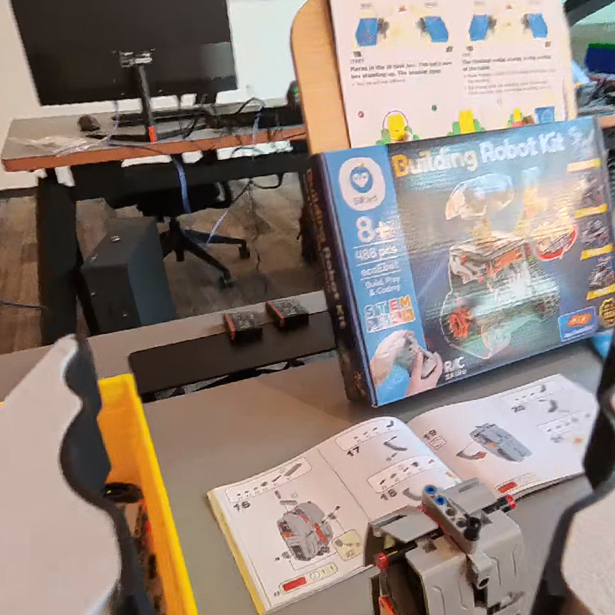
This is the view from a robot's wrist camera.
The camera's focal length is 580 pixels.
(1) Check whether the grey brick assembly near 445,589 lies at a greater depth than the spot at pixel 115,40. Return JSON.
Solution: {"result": false}
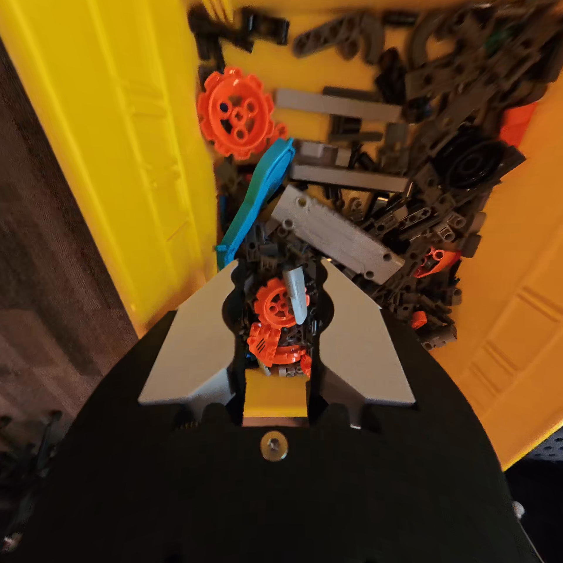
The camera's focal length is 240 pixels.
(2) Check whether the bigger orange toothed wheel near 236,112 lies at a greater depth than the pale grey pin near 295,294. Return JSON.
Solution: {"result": false}
